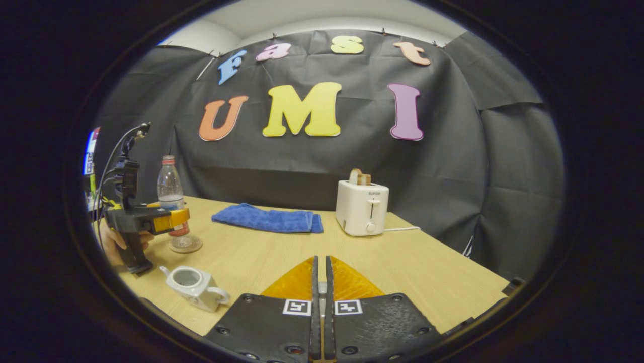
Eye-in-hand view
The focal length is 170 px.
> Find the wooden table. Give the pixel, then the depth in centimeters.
(402,272), 27.0cm
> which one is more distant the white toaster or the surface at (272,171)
the surface at (272,171)
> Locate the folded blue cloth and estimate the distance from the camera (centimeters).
(266,219), 53.2cm
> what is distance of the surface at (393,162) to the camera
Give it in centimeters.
64.4cm
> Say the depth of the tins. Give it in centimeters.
not in the image
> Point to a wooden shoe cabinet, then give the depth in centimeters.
no wooden shoe cabinet in this image
